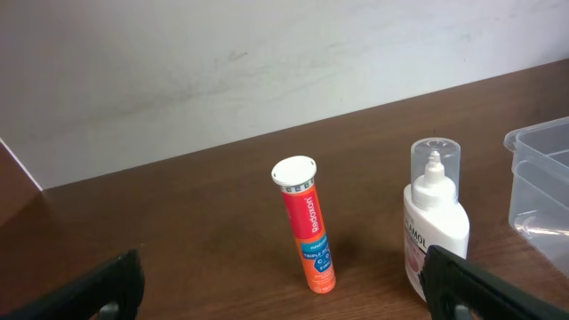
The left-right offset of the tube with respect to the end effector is 1.8 cm to the right.
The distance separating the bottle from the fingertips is 14.7 cm.
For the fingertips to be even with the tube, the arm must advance 11.4 cm.
